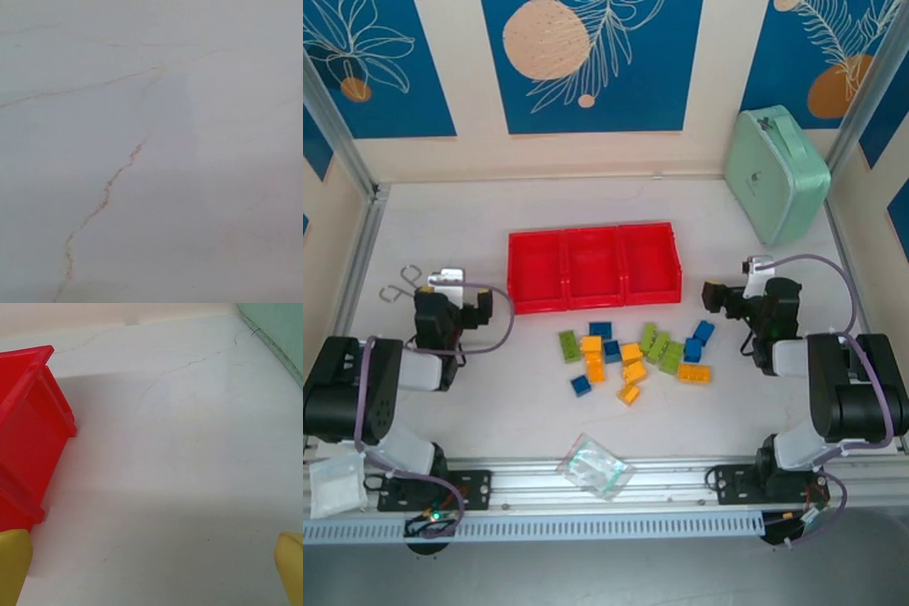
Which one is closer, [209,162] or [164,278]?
[164,278]

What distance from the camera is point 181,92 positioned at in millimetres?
278

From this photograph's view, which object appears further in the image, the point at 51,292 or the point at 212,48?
the point at 212,48

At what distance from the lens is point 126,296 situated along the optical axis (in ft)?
0.608

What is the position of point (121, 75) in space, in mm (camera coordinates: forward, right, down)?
(301, -18, -46)

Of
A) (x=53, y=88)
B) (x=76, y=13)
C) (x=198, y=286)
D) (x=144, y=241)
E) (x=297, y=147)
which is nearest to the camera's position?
(x=198, y=286)

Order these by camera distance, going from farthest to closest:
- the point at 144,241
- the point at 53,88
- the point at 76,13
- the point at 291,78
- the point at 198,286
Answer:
1. the point at 76,13
2. the point at 53,88
3. the point at 291,78
4. the point at 144,241
5. the point at 198,286

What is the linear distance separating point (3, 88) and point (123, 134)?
10.1cm

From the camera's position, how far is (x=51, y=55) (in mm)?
335

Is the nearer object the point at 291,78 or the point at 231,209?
the point at 231,209

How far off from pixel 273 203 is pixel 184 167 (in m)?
0.049

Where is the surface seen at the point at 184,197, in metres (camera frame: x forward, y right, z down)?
(0.218, 0.015, 0.021)

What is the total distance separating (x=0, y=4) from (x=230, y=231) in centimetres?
30.2

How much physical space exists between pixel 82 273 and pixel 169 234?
4.0cm

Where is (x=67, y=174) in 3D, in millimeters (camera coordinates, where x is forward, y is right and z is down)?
(244, -42, 12)

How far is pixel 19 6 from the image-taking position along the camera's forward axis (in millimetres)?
399

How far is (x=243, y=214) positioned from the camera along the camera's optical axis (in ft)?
0.671

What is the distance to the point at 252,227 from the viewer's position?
0.651ft

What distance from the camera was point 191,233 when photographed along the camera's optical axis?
20.2 centimetres

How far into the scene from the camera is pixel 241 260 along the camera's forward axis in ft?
0.614

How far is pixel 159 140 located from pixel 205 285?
0.299 feet

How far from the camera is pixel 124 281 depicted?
0.626ft

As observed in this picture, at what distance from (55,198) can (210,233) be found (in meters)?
0.079
